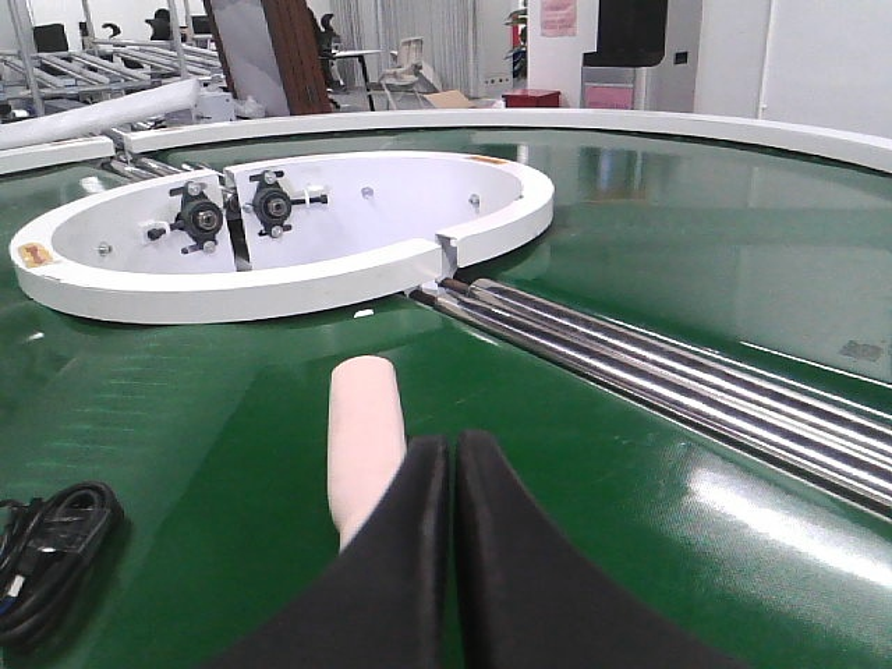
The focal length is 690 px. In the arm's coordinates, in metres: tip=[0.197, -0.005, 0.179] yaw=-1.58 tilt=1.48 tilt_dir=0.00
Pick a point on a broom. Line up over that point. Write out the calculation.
Broom: at (364, 420)
Going straight down, the gripper lands: below the picture
Offset right in the picture ≈ -0.045 m
Offset up in the picture ≈ 0.195 m
Picture right, in the arm's axes = (cos(yaw), sin(yaw)) = (cos(-1.58), sin(-1.58)) = (-0.009, -1.000)
Picture up, in the arm's axes = (-sin(yaw), cos(yaw)) = (1.000, -0.009)
Move = offset right × picture right + offset up × picture up = -0.045 × (-0.009, -1.000) + 0.195 × (1.000, -0.009) = (0.195, 0.043) m
New position = tip + move = (0.197, -0.005) + (0.195, 0.043) = (0.392, 0.038) m
Distance to move = √(0.195² + 0.043²) = 0.200 m
Lined up before moving (within 0.02 m)? 0.200 ≥ 0.02, so no
